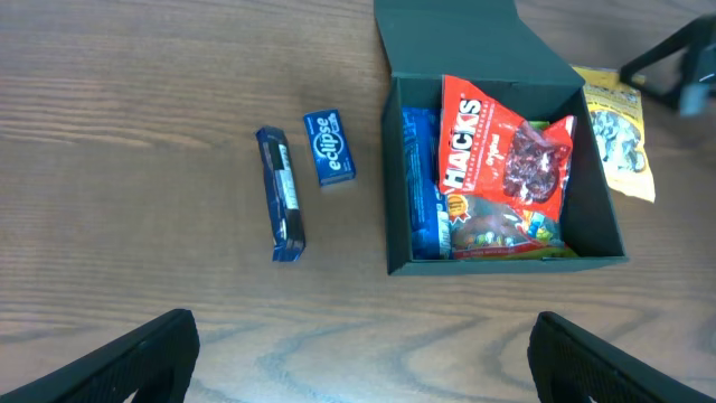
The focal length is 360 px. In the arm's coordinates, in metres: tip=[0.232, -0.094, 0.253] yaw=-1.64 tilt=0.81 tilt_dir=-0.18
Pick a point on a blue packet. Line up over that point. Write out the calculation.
Blue packet: at (331, 158)
Spot straight below the gripper: (324, 331)
Gap right in the picture ≈ -0.002 m
Gap up in the picture ≈ 0.167 m
Picture right, in the arm's axes = (cos(yaw), sin(yaw)) = (cos(-1.64), sin(-1.64)) = (-0.069, -0.998)
Picture up, in the arm's axes = (-sin(yaw), cos(yaw)) = (0.998, -0.069)
Move = gap right * picture right + gap up * picture up = -0.002 * (-0.069, -0.998) + 0.167 * (0.998, -0.069) = (0.167, -0.010) m
Target = tip + move = (0.232, -0.094) + (0.167, -0.010) = (0.399, -0.104) m
Length of the move = sqrt(0.167^2 + (-0.010)^2) = 0.167 m
Already lined up (within 0.02 m)? 0.167 >= 0.02, so no
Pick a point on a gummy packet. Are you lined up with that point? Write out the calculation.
Gummy packet: at (503, 161)
Spot straight below the gripper: (324, 331)
Gap right in the picture ≈ 0.162 m
Gap up in the picture ≈ 0.155 m
Picture right, in the arm's axes = (cos(yaw), sin(yaw)) = (cos(-1.64), sin(-1.64)) = (-0.069, -0.998)
Picture up, in the arm's axes = (-sin(yaw), cos(yaw)) = (0.998, -0.069)
Move = gap right * picture right + gap up * picture up = 0.162 * (-0.069, -0.998) + 0.155 * (0.998, -0.069) = (0.144, -0.172) m
Target = tip + move = (0.232, -0.094) + (0.144, -0.172) = (0.376, -0.266) m
Length of the move = sqrt(0.144^2 + (-0.172)^2) = 0.224 m
Lined up (within 0.02 m)? 0.224 >= 0.02, so no
